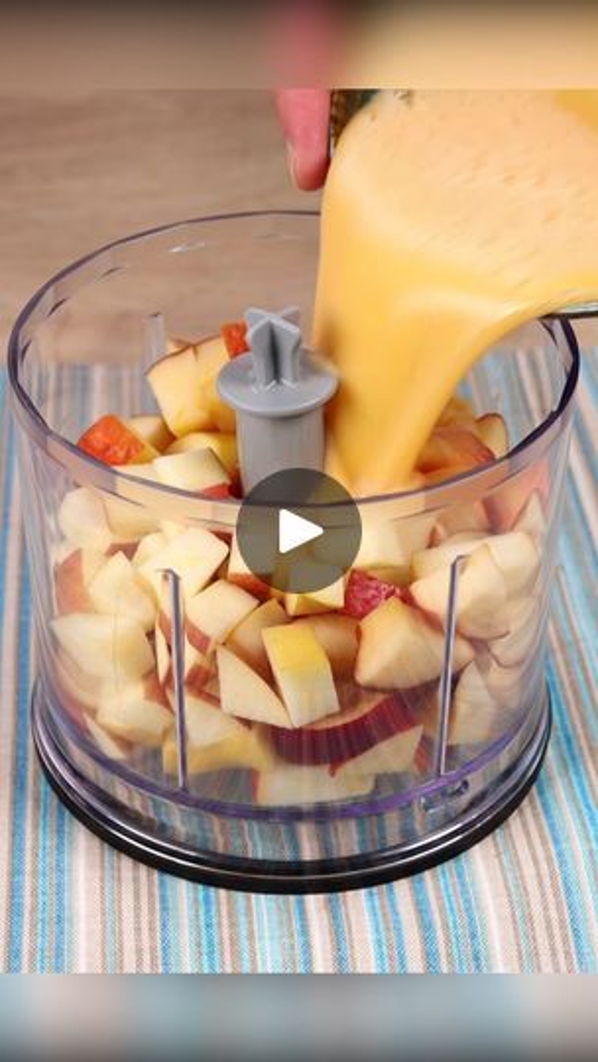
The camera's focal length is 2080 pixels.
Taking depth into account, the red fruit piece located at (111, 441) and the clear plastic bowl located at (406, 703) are 13 cm apart.
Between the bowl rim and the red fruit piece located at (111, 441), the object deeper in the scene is the red fruit piece.
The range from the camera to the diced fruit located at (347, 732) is 60 cm.
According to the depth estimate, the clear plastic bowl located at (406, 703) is 60 cm from the camera.
